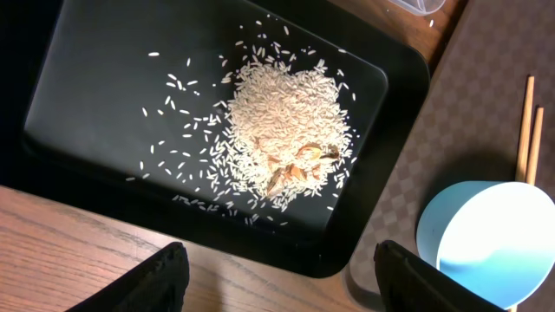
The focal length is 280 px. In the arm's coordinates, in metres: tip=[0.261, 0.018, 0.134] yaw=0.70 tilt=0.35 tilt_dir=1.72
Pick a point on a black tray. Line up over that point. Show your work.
Black tray: at (307, 247)
Going straight down, the gripper lands at: (245, 170)
Offset right in the picture ~ 0.054 m
Offset up in the picture ~ -0.071 m
Picture right, in the arm's axes = (cos(yaw), sin(yaw)) = (cos(0.70), sin(0.70)) = (0.765, 0.644)
Picture up, in the arm's axes = (-sin(yaw), cos(yaw)) = (-0.644, 0.765)
Move = offset right * picture right + offset up * picture up = 0.054 * (0.765, 0.644) + (-0.071) * (-0.644, 0.765) = (0.087, -0.020) m
New position = tip + move = (0.261, 0.018) + (0.087, -0.020) = (0.348, -0.002) m
Length of the move = sqrt(0.087**2 + (-0.020)**2) = 0.089 m
Lined up before moving (within 0.02 m)? 0.089 >= 0.02, so no
